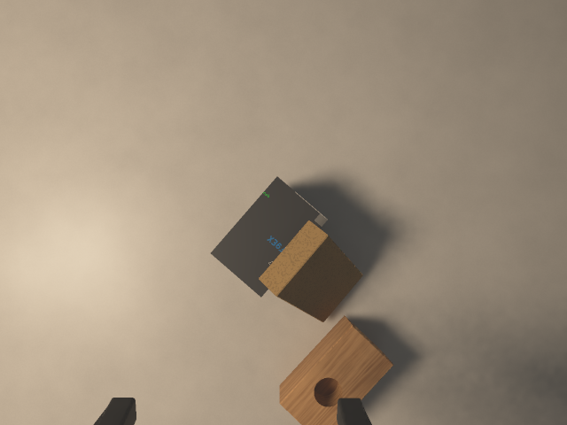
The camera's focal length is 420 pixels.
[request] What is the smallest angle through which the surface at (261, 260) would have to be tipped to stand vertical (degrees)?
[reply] 90
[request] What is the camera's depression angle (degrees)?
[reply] 87
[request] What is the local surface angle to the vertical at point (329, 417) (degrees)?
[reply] 90
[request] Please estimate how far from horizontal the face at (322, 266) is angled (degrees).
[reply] 58
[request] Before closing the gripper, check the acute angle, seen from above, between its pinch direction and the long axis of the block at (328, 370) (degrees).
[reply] 47
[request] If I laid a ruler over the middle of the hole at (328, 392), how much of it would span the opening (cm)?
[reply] 1.7
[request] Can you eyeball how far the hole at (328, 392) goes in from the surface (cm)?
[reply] 1.9
